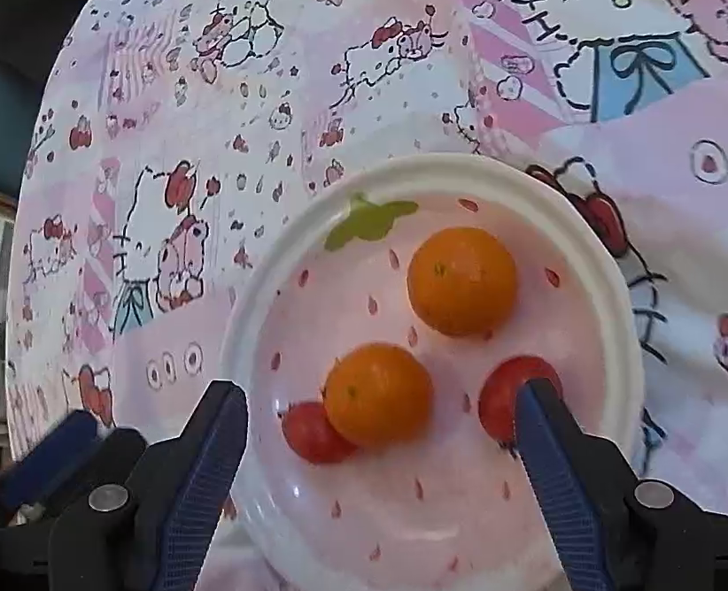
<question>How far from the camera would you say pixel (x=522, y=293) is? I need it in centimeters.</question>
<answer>Around 21.2 cm.</answer>
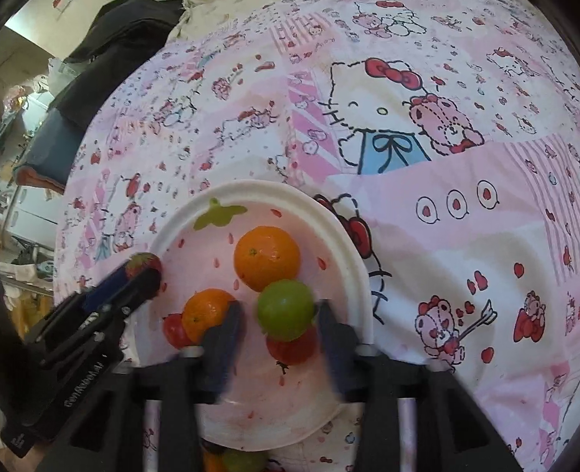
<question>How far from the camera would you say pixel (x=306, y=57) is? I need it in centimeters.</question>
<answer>Around 21.4 cm.</answer>
